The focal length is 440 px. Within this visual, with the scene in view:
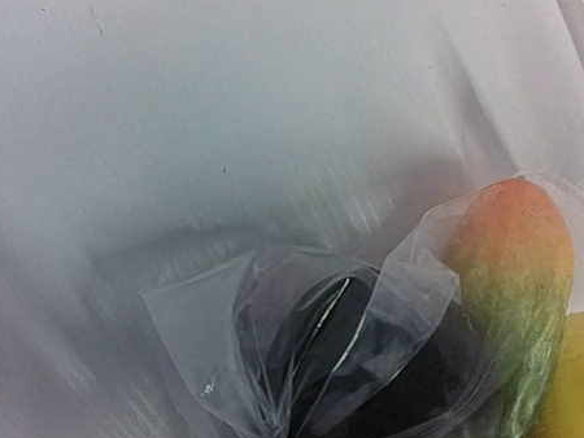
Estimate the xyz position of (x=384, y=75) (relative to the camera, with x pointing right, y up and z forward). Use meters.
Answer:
(0.039, 0.059, 0.175)

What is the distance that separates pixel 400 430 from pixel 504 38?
0.694 feet

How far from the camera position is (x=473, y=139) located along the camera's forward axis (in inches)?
7.90

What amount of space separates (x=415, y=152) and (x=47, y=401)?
0.553 feet

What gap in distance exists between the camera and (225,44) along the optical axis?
0.471 ft

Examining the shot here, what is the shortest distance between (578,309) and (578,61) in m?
0.175

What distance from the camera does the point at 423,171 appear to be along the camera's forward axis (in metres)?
0.184

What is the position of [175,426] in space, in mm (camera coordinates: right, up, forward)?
(-39, -71, 135)

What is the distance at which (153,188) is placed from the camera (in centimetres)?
13.3

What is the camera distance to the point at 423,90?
185 millimetres

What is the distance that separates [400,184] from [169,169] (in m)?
0.093

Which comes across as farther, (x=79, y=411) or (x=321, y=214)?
(x=321, y=214)

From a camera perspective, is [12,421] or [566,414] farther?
[566,414]

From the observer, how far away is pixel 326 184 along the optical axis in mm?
161

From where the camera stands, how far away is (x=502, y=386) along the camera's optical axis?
0.142 metres

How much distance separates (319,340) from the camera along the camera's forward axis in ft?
0.376

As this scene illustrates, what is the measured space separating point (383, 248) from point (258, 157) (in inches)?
2.47

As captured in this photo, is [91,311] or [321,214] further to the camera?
[321,214]

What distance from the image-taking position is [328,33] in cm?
16.3

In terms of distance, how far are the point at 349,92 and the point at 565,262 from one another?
0.109 metres

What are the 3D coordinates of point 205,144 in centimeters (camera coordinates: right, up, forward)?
(-2.8, 2.4, 14.1)
